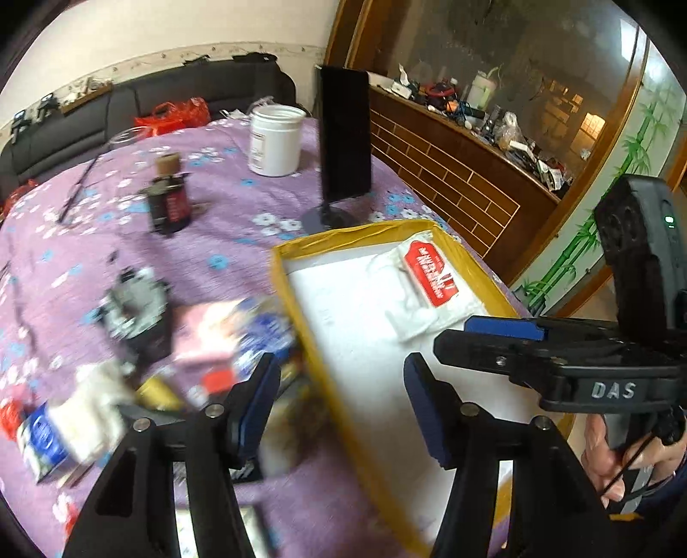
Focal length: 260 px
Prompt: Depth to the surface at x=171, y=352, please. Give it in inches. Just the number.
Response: 7

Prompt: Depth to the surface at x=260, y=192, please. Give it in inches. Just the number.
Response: 14

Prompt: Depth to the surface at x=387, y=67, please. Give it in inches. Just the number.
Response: 42

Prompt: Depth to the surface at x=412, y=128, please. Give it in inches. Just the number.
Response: 35

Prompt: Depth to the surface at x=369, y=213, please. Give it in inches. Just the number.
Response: 15

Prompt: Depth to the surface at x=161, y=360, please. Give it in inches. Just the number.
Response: 7

